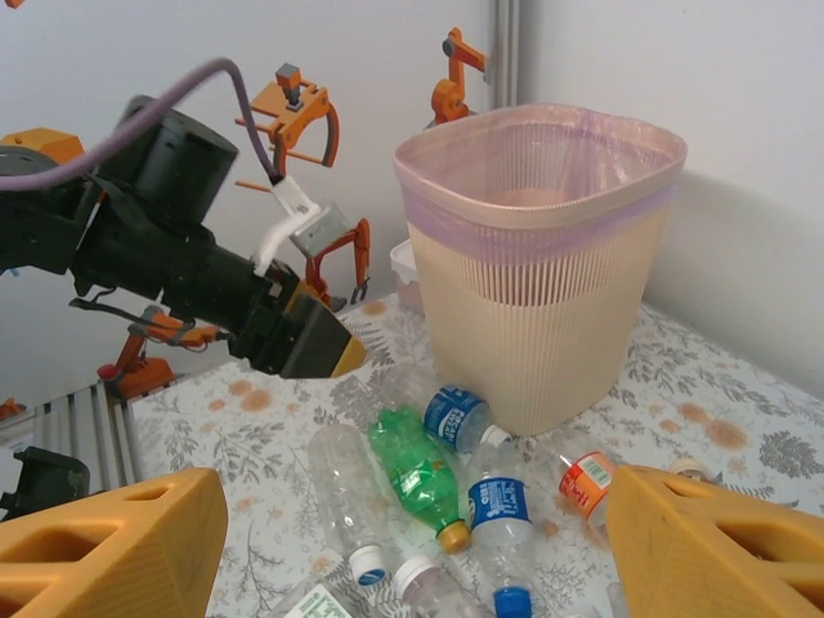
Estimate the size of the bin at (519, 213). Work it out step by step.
Real size ≈ 35.4 cm
Opposite edges: (469, 387), (556, 106)
Size in the image = √((556 − 469)² + (387 − 106)²) = 294 px
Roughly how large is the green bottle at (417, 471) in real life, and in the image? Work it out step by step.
Real size ≈ 16.6 cm
Opposite edges: (383, 410), (462, 550)
Size in the image = √((462 − 383)² + (550 − 410)²) = 161 px
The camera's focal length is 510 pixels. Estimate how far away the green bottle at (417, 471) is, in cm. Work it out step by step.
Depth = focal length × real size / size in the image = 510 × 16.6 / 161 = 52.6 cm
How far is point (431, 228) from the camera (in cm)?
49.9
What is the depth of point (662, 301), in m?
0.794
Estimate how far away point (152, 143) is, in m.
0.302
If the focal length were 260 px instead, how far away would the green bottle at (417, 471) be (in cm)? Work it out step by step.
Depth = focal length × real size / size in the image = 260 × 16.6 / 161 = 26.8 cm
